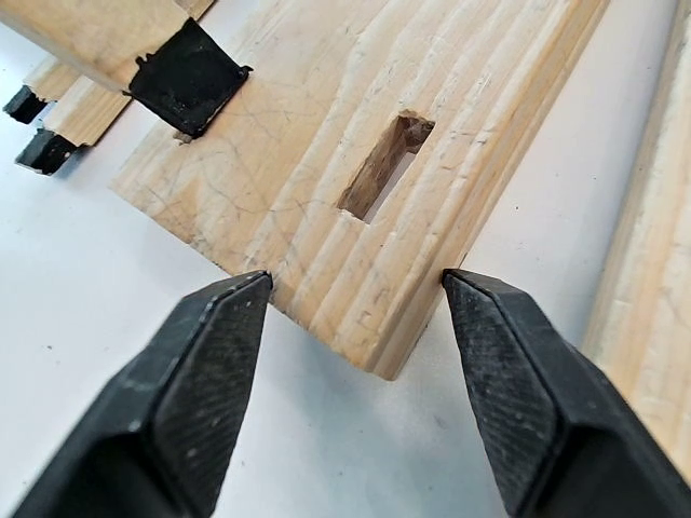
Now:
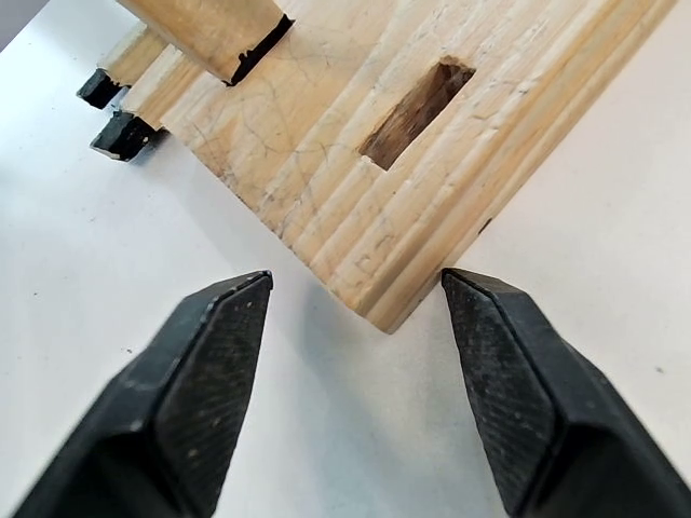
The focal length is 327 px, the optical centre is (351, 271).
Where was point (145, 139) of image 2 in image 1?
[66, 155]
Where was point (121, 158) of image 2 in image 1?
[44, 172]
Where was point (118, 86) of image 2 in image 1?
[44, 102]
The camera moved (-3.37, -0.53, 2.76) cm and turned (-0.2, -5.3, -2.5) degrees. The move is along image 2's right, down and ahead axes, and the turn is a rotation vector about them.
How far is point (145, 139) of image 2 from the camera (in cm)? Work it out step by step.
In image 1: (66, 155)
Lens distortion: small
With the camera's turn undone = (66, 155) rotated by (0.2, 5.3, 2.5) degrees = (120, 151)
Shift in x = 120 - 145 = -25 px
Pixels from centre = 120 - 351 = -231 px
Depth = (focal length · move right - pixels from centre · move ahead) / shift = (327 · (-3.37) - (-231) · 2.76) / (-25) = (-1101.99 - (-637.56)) / (-25) = -464.43 / (-25) = 18.6 cm
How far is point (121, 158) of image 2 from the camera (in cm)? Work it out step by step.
In image 1: (44, 172)
Lens distortion: small
With the camera's turn undone = (44, 172) rotated by (0.2, 5.3, 2.5) degrees = (100, 167)
Shift in x = 100 - 121 = -21 px
Pixels from centre = 100 - 351 = -251 px
Depth = (focal length · move right - pixels from centre · move ahead) / shift = (327 · (-3.37) - (-251) · 2.76) / (-21) = (-1101.99 - (-692.76)) / (-21) = -409.23 / (-21) = 19.5 cm
